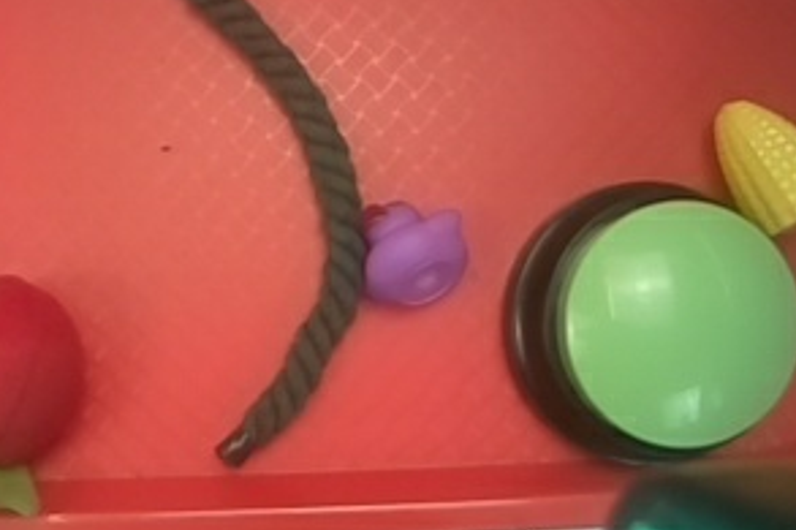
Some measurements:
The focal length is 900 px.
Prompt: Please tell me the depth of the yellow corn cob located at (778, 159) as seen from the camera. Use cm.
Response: Approximately 25.9 cm.

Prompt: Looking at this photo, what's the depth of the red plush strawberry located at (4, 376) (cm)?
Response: Approximately 24.1 cm.

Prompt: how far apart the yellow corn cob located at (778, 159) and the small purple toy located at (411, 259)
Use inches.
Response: Approximately 4.5 in.

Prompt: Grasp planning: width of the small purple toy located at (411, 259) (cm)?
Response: Approximately 3.0 cm.

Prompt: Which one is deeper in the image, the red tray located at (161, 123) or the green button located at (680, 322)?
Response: The red tray.

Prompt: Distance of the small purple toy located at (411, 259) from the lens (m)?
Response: Approximately 0.260 m.

